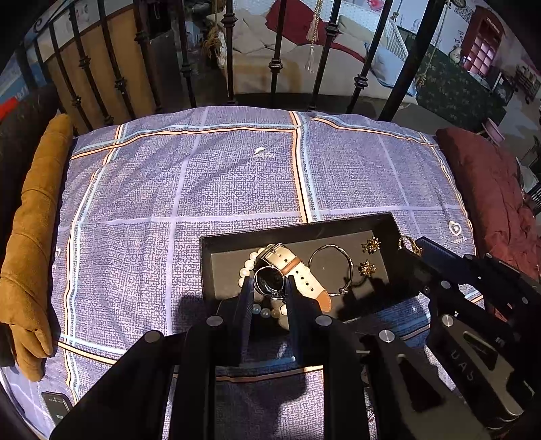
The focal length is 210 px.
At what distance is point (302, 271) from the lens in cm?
14.7

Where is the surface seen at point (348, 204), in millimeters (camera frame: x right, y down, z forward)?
(98, -29, 246)

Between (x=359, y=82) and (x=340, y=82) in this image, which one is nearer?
(x=359, y=82)

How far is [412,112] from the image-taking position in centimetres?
131.7

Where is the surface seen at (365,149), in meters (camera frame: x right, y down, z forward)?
(0.150, -0.124, 0.288)

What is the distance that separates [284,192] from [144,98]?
1.850ft

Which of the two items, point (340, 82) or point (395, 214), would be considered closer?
point (395, 214)

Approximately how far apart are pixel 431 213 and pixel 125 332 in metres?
0.428

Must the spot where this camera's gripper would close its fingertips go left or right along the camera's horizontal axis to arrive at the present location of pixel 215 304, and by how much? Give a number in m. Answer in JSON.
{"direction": "left", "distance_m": 0.050}

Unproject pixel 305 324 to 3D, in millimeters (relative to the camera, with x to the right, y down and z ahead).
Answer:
(15, 40, 78)

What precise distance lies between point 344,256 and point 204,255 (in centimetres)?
14.5

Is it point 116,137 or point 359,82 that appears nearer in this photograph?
point 116,137

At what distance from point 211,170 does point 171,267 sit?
0.419ft

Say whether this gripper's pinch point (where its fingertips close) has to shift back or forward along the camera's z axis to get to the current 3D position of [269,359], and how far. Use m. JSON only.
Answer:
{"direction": "forward", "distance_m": 0.032}

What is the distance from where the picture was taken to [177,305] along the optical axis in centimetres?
17.2

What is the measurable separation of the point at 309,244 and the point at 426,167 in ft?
0.926

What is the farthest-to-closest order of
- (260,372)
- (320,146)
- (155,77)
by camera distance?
(155,77)
(320,146)
(260,372)

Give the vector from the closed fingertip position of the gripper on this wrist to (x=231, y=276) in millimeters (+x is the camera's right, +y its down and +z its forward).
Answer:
(-37, 12, 65)

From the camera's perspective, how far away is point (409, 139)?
0.317 metres

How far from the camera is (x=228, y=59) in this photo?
0.372m

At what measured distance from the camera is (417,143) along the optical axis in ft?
1.031

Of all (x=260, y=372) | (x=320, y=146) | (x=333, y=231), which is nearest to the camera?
(x=260, y=372)

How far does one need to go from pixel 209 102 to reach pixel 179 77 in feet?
0.890

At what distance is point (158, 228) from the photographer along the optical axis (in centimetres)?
20.4

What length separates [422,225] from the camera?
0.788ft

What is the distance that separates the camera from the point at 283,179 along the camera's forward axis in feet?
0.825

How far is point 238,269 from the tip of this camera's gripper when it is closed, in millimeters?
75
